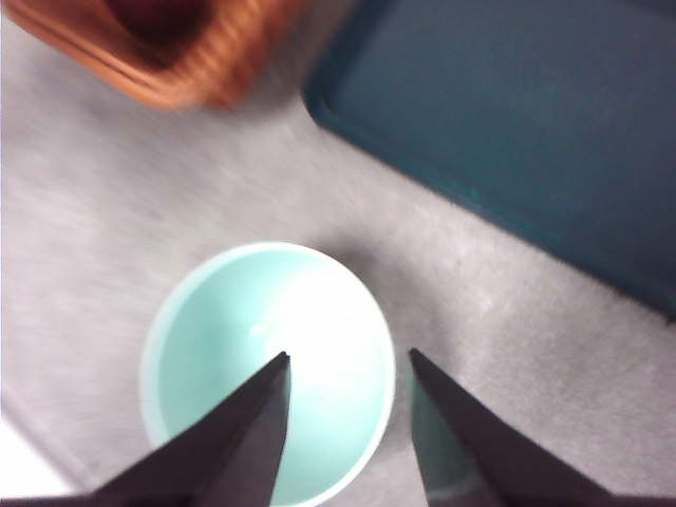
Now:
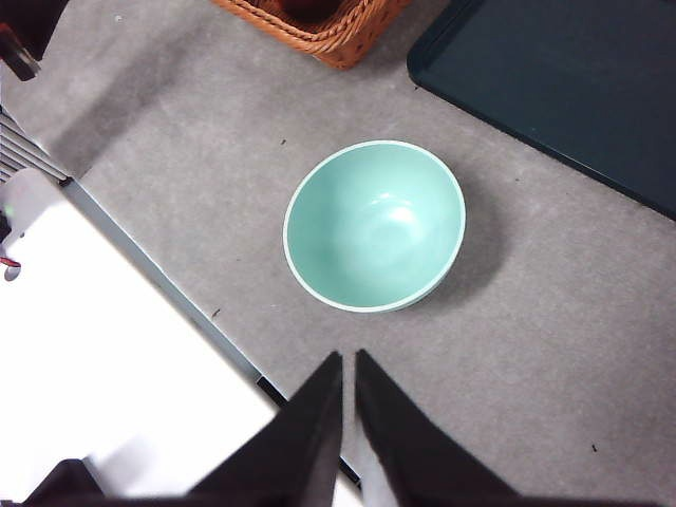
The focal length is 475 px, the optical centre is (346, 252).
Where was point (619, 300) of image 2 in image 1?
[602, 433]
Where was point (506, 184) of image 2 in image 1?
[446, 269]
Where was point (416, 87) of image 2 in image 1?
[320, 130]
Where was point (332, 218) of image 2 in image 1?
[219, 341]
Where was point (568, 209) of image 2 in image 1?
[528, 304]
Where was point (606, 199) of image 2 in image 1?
[575, 288]
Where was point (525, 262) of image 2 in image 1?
[479, 382]
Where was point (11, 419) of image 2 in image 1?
out of view
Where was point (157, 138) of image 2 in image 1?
out of view
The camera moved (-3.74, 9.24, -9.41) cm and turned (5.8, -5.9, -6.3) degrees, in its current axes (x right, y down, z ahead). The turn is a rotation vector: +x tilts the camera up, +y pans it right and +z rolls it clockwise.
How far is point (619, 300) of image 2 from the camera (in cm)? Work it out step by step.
Match in image 1: (602, 433)
Lens distortion: small
Corrected for the turn = (602, 433) rotated by (-5.8, 5.9, 6.3) degrees = (657, 538)
Disparity in y = 538 - 300 = 238 px
Pixels from centre = 538 - 252 = 286 px
Depth = (focal length * move down - pixels from centre * move ahead) / disparity = (475 * 9.24 - 286 * (-9.41)) / 238 = (4389 - (-2691.26)) / 238 = 7080.26 / 238 = 29.7 cm
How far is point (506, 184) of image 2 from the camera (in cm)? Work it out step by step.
Match in image 1: (446, 269)
Lens distortion: small
Corrected for the turn = (446, 269) rotated by (-5.8, 5.9, 6.3) degrees = (494, 333)
Disparity in y = 333 - 184 = 149 px
Pixels from centre = 333 - 252 = 81 px
Depth = (focal length * move down - pixels from centre * move ahead) / disparity = (475 * 9.24 - 81 * (-9.41)) / 149 = (4389 - (-762.21)) / 149 = 5151.21 / 149 = 34.6 cm
